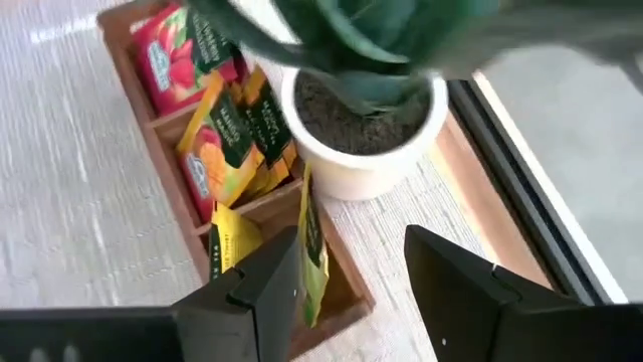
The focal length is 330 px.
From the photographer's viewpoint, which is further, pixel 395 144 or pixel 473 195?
pixel 473 195

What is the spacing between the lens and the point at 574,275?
214mm

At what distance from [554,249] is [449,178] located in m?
0.082

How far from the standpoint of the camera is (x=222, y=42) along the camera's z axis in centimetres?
19.4

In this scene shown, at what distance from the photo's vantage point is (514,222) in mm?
237

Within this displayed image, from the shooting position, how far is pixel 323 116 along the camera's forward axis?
0.596 feet

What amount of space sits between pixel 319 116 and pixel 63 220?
0.198 metres

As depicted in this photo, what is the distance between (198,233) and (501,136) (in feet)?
0.713

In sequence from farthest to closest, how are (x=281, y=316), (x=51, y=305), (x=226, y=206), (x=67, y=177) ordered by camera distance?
(x=67, y=177)
(x=51, y=305)
(x=226, y=206)
(x=281, y=316)

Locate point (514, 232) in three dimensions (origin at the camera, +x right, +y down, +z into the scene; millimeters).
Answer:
(136, 37, 234)

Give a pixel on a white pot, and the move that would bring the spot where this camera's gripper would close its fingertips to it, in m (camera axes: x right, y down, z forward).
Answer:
(362, 142), offset (0.008, -0.040, 0.069)

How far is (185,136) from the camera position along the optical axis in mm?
204

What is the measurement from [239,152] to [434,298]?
122 millimetres

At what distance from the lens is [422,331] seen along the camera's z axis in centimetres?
21.3

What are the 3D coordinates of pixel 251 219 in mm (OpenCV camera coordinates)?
(-45, 23, 195)

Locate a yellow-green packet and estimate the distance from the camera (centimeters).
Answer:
(313,252), 14.9 centimeters

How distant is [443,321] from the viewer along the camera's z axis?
0.079 meters

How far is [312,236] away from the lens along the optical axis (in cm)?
15.1

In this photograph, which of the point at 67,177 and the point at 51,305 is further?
the point at 67,177
